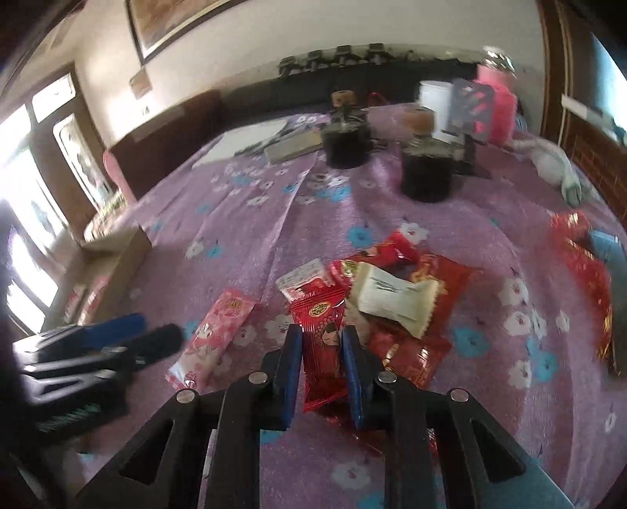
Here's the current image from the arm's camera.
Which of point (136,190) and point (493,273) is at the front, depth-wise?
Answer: Point (493,273).
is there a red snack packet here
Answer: Yep.
